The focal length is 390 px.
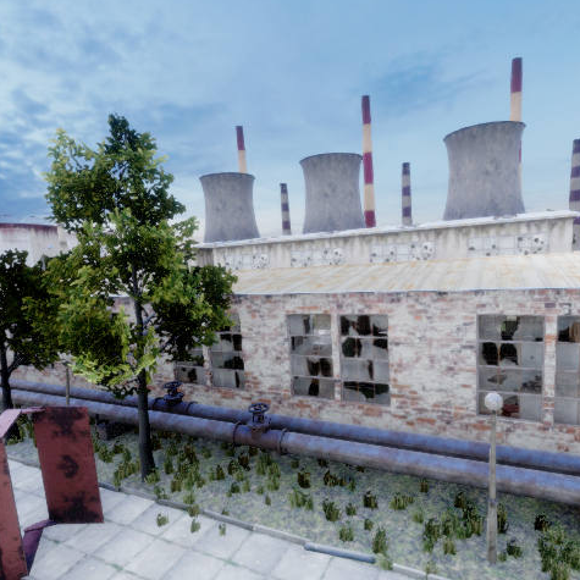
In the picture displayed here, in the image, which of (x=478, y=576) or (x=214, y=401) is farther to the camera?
(x=214, y=401)

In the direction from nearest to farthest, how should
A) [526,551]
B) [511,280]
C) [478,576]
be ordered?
[478,576] < [526,551] < [511,280]

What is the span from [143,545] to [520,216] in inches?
1339

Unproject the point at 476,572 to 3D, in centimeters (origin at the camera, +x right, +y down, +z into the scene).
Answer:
(362, 547, 710)

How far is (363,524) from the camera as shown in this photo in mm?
8691

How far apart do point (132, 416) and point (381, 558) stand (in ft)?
31.0

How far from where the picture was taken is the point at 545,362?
1050 centimetres

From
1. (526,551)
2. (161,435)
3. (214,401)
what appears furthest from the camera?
(214,401)

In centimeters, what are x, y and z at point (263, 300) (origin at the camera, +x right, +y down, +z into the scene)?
(-98, 46, 1449)

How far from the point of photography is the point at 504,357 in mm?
21120

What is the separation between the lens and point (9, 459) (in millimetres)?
13325

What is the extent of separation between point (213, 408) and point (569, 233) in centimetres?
2858

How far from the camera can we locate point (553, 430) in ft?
34.5

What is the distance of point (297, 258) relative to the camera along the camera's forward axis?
76.9 metres

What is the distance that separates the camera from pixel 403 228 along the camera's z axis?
109 feet

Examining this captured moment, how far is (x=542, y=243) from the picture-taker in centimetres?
4258

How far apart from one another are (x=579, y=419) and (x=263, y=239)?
1320 inches

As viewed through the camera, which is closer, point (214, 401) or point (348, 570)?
point (348, 570)

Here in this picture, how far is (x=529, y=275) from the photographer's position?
469 inches

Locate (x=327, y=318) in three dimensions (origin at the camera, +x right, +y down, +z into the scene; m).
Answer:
(3.70, 2.85, 37.55)

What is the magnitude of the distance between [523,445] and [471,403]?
1.77m

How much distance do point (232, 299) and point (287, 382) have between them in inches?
150

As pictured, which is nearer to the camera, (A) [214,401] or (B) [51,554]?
(B) [51,554]
